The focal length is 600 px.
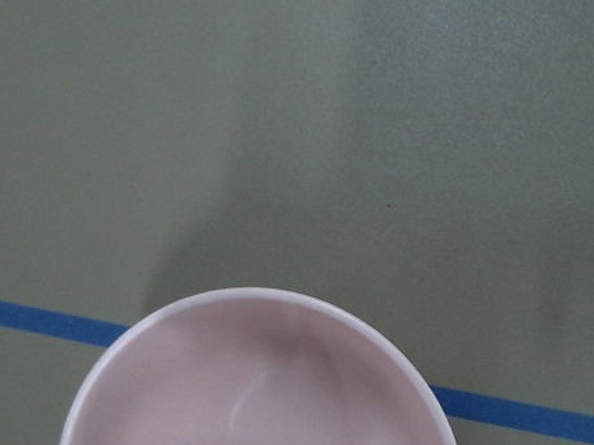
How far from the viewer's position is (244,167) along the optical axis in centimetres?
23.5

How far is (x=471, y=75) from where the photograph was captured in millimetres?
219

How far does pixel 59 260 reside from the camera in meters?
0.248

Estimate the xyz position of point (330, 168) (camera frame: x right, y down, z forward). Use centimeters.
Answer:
(1.3, -2.0, 22.8)

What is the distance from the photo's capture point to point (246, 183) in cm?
23.5

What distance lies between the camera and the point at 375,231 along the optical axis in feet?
0.734

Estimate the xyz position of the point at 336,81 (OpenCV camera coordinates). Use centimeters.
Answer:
(1.5, -5.3, 22.9)

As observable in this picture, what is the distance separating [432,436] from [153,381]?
9.2 centimetres

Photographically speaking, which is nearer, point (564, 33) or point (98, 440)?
point (98, 440)

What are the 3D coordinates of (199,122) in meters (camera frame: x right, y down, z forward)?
(-0.038, -0.039, 0.239)

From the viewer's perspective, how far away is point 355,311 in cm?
22.4

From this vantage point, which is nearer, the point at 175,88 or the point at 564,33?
the point at 564,33

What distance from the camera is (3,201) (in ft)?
0.834

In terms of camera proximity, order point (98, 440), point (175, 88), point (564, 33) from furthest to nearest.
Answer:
point (175, 88), point (564, 33), point (98, 440)

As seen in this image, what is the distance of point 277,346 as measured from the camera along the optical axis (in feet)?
0.720

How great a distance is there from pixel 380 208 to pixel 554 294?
70mm

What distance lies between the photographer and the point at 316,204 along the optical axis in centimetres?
22.9

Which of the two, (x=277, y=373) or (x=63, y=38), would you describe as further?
(x=63, y=38)

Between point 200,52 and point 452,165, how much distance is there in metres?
0.106

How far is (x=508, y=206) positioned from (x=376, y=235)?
0.049 metres

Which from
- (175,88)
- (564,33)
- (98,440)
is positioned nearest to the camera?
(98,440)

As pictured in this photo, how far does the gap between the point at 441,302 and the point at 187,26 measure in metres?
0.144
